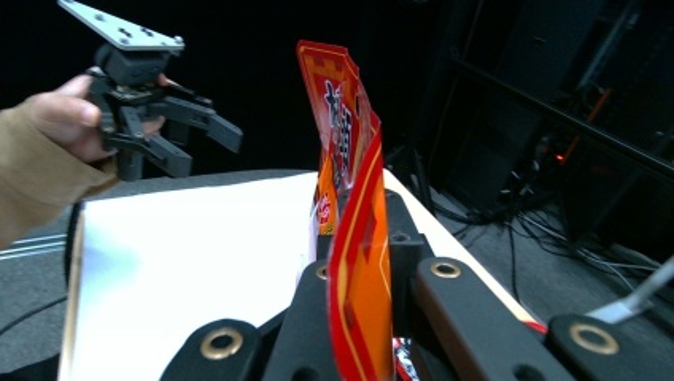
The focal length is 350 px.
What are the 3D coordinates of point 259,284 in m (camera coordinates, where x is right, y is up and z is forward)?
(-0.103, -0.127, 0.468)

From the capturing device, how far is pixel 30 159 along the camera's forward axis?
32.7cm

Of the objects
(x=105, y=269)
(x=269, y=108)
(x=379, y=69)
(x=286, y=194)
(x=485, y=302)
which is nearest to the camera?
(x=485, y=302)

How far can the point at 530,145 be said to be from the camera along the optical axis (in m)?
1.588

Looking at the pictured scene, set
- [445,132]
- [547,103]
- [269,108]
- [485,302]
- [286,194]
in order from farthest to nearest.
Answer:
[445,132]
[269,108]
[547,103]
[286,194]
[485,302]

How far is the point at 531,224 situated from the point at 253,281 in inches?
72.93

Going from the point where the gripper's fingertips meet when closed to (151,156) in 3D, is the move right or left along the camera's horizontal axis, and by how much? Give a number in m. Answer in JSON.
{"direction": "left", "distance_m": 0.174}

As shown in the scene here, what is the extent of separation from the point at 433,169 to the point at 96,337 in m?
1.575

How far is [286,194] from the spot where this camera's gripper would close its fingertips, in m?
0.531

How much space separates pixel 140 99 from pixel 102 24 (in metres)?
0.065

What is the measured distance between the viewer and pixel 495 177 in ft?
5.405

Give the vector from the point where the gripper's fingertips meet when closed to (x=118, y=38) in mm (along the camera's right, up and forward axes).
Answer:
(-184, 132, 164)

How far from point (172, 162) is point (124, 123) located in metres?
0.057

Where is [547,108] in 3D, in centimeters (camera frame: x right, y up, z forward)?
(67.9, 26.6, 109.6)

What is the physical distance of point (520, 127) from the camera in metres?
1.495

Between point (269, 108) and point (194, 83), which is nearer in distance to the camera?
point (194, 83)

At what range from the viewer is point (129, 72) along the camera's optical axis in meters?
0.292

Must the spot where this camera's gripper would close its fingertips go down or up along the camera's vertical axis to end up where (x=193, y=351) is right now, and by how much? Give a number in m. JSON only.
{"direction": "down", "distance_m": 0.018}

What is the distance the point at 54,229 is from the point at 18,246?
0.116 meters

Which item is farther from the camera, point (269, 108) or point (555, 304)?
point (555, 304)

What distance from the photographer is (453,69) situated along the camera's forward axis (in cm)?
142.7

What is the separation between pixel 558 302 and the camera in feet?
4.804

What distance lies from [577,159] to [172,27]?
1970 mm

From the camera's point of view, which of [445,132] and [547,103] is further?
[445,132]

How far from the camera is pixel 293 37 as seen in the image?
1.207m

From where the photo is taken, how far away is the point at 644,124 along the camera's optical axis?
1365 mm

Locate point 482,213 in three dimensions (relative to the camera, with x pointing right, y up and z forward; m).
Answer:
(0.753, -0.112, 1.764)
